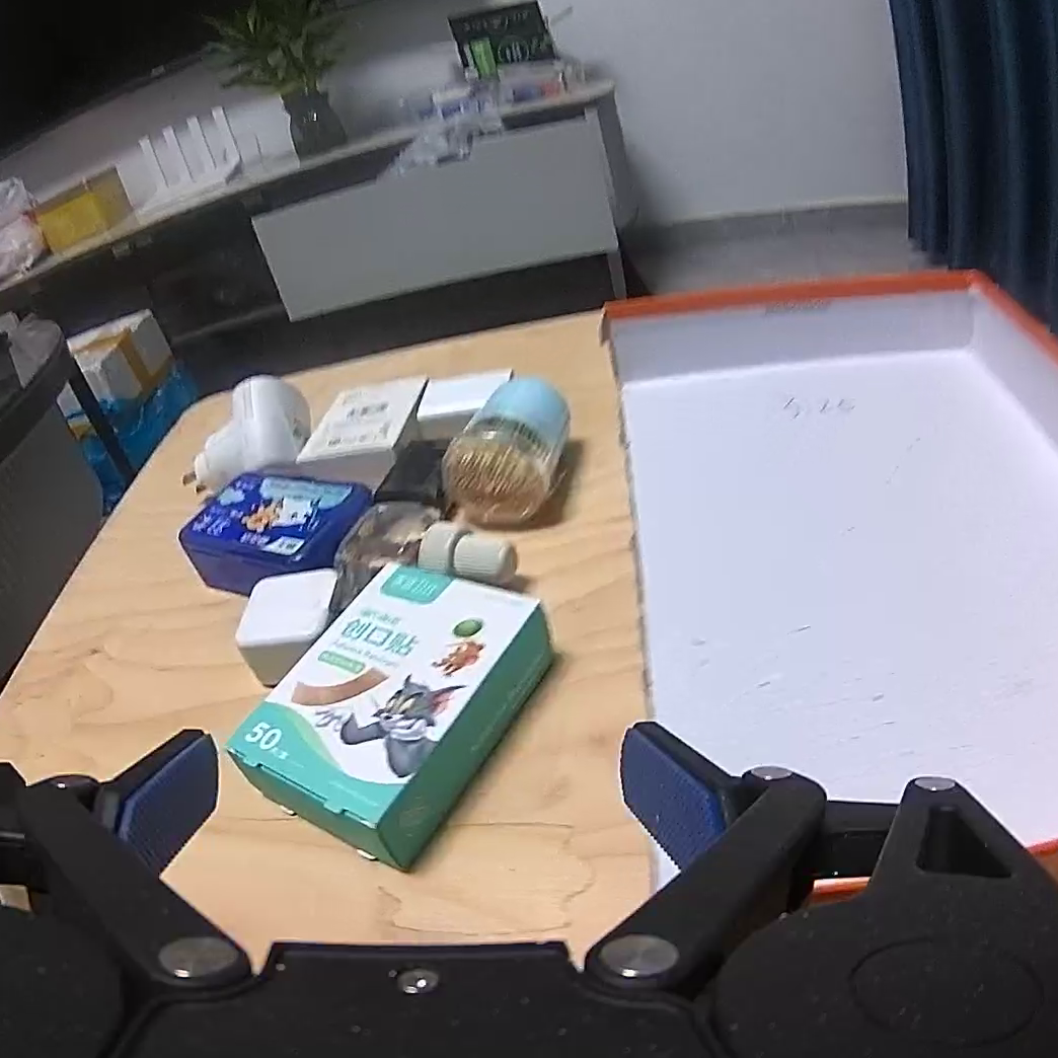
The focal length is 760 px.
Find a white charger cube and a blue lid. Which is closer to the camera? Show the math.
White charger cube: pixel (287, 626), depth ≈ 29.2 cm
Blue lid: pixel (527, 405), depth ≈ 34.5 cm
Compare the depths: 29.2 < 34.5
Closer to the camera: white charger cube
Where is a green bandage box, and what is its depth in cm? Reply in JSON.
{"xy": [399, 708], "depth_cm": 22.7}
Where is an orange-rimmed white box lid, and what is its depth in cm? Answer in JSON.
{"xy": [920, 555], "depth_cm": 25.2}
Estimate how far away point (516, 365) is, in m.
0.475
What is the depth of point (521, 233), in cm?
116.5
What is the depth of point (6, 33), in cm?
125.0
